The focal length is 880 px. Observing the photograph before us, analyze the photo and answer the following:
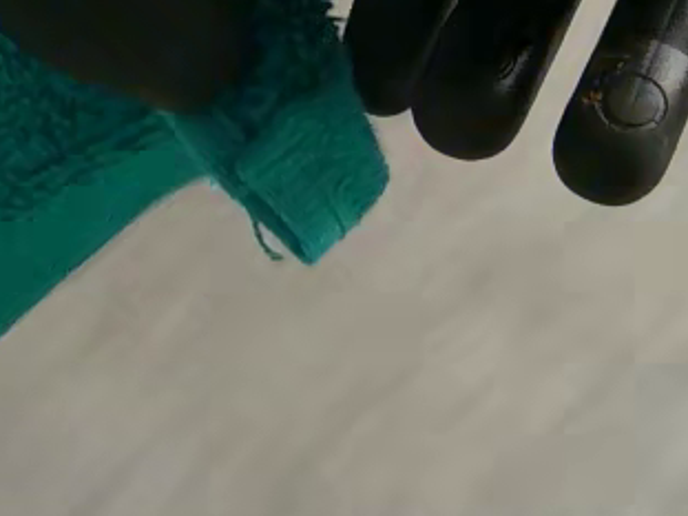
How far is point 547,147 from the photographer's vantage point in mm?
601

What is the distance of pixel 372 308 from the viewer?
1.892ft

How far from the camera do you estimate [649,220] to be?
2.018ft

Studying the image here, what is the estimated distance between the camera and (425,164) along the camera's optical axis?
585 mm

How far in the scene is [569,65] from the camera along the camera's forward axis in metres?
0.603

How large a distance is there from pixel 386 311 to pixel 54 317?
20.9 centimetres

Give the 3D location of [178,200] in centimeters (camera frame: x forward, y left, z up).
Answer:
(55.3, 10.5, 3.7)

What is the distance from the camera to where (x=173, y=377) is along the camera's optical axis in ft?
1.811

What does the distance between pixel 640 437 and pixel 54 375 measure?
1.280 feet

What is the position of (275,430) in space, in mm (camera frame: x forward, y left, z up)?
(564, 43, -108)

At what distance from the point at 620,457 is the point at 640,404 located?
39 mm

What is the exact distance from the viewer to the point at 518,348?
595 mm

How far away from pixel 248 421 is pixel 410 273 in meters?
0.141

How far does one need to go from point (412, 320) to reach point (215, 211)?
0.147 m

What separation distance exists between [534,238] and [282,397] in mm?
201

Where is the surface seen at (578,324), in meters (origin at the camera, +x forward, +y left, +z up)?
(0.603, -0.161, -0.045)

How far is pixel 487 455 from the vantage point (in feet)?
1.936

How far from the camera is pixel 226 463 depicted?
0.558m
